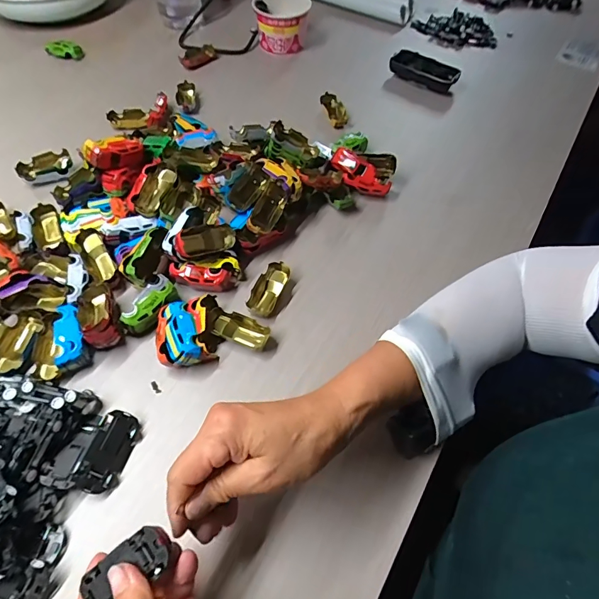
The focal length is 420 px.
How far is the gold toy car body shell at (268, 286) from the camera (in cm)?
44.6
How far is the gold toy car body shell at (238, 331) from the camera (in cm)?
41.8
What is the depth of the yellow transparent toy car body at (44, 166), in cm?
53.7
